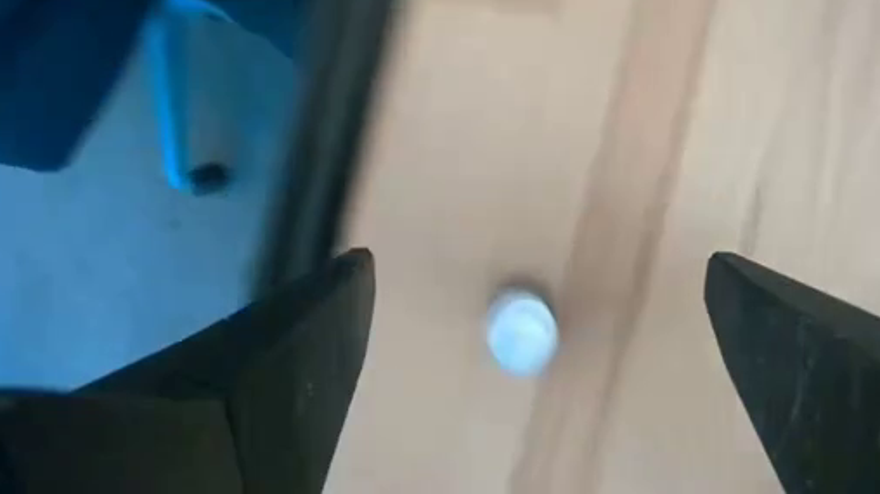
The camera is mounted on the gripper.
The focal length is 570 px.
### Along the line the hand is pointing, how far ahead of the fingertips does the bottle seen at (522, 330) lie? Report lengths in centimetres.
About 3.9 centimetres along the axis.

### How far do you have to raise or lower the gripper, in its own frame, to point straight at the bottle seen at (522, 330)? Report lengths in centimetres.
Move the gripper 4.0 centimetres down.

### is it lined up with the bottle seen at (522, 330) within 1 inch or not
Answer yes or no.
No.

